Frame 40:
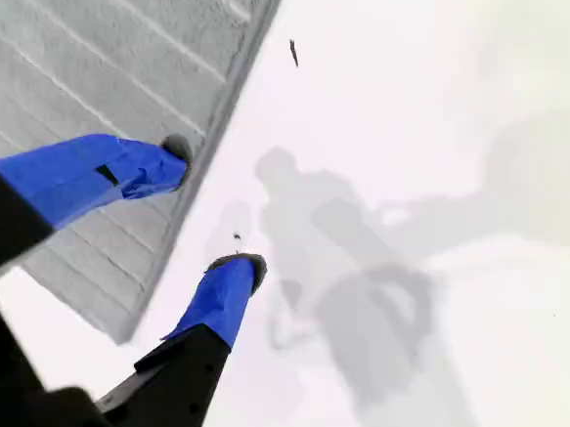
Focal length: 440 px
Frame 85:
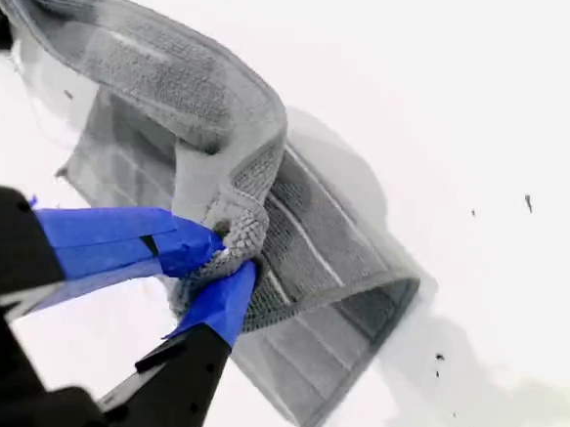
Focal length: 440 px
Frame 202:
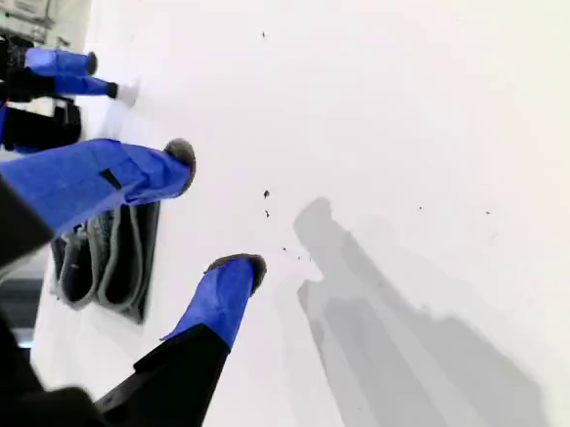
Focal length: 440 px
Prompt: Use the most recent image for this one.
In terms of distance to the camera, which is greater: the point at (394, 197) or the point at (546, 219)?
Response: the point at (394, 197)

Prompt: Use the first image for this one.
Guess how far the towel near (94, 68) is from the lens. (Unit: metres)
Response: 0.209 m

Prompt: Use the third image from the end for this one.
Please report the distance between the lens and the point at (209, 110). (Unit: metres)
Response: 0.190 m

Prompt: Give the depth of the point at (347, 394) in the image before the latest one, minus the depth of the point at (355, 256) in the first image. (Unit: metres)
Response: 0.056 m

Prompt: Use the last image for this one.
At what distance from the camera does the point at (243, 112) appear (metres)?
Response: 0.206 m

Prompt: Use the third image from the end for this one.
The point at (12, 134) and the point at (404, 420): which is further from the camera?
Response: the point at (12, 134)

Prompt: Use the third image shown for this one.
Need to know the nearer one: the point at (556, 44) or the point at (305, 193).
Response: the point at (556, 44)

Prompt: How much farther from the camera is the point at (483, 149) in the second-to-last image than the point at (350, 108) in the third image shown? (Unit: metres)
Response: 0.049 m

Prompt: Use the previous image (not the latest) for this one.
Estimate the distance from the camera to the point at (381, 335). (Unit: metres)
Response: 0.227 m

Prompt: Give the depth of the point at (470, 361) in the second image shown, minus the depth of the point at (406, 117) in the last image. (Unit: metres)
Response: 0.071 m

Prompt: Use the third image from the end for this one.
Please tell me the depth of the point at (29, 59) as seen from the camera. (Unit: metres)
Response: 0.224 m

